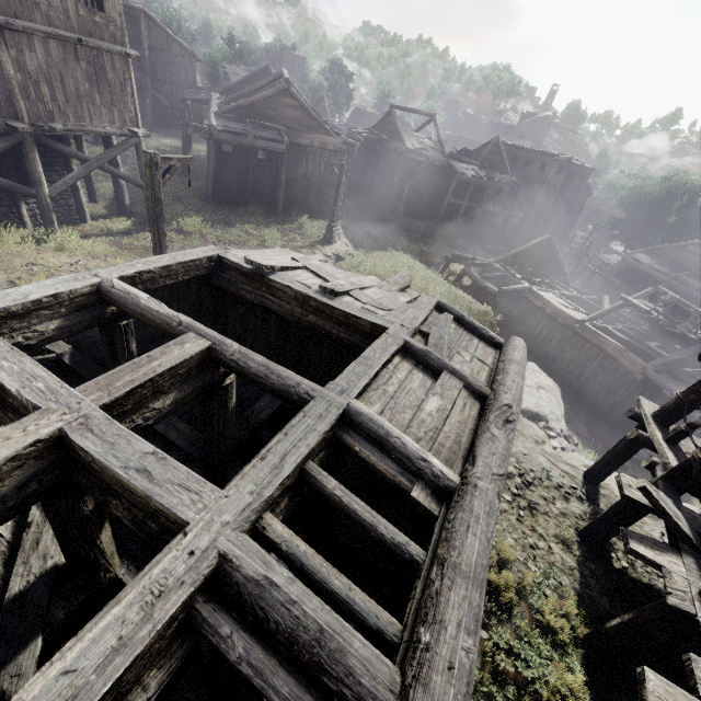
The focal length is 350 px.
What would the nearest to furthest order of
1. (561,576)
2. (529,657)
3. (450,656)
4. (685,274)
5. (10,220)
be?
(450,656), (529,657), (561,576), (10,220), (685,274)

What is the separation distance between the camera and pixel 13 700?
2.02 m

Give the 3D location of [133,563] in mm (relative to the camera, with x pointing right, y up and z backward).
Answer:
(-3310, -3243, -5336)

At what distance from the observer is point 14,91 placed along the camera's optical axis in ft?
39.0

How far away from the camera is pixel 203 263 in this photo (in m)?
7.50

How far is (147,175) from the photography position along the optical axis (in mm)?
9320

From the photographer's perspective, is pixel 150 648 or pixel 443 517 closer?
pixel 150 648

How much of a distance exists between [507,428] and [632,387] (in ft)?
63.0

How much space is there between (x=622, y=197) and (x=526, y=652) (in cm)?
5310

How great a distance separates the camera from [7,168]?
46.0 feet

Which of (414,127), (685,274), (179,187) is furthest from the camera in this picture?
(414,127)

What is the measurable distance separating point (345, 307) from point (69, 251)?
46.4 feet

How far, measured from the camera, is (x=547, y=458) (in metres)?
10.3

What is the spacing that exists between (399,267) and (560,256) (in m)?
17.3

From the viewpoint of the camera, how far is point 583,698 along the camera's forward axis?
18.5 feet

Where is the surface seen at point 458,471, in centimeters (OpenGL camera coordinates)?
(148, -166, -479)

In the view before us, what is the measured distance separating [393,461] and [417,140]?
3757 centimetres

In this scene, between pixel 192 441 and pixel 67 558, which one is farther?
pixel 192 441

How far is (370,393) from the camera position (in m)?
5.19

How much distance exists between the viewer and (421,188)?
3600 cm

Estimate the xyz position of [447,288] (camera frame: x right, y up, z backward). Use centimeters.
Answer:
(557, 355, -2012)

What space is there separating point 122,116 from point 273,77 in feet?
50.3

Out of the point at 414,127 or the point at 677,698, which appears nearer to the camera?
the point at 677,698
